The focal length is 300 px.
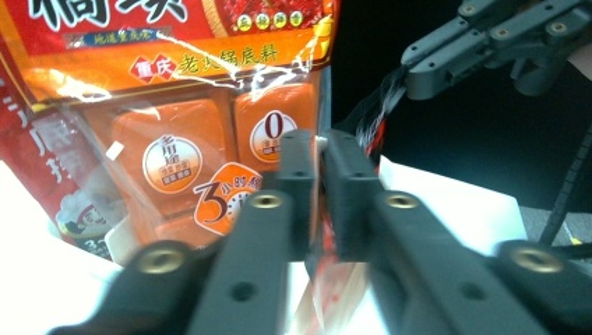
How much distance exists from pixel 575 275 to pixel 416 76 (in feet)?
0.407

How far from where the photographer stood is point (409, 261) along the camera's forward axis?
5.9 centimetres

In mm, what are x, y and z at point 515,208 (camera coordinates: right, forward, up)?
(251, 340, -47)

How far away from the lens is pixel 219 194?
7.97 inches

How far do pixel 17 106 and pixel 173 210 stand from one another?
9.5cm

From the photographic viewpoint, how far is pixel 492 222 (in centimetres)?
32.4

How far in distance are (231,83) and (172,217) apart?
0.091 meters

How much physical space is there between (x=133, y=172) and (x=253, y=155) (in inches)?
2.88

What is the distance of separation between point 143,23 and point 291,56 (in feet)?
0.279

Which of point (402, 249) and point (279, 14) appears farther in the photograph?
point (279, 14)

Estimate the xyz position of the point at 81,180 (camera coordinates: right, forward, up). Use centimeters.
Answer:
(-13.8, 19.4, -0.9)

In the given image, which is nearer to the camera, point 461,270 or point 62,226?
point 461,270

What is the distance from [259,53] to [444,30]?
0.353 ft

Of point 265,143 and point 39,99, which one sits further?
point 265,143

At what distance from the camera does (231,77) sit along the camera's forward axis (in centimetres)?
17.9

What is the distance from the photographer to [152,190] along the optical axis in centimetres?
17.6

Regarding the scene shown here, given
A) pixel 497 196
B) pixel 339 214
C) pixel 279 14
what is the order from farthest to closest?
pixel 497 196 > pixel 279 14 > pixel 339 214

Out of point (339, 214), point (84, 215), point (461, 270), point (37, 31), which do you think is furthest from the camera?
point (84, 215)

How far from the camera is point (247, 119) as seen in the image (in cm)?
19.3

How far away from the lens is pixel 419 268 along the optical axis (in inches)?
2.18

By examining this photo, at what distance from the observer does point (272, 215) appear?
73mm

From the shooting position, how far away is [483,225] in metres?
0.320

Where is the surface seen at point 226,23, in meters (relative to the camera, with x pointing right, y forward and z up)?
(-0.038, 0.169, 0.081)
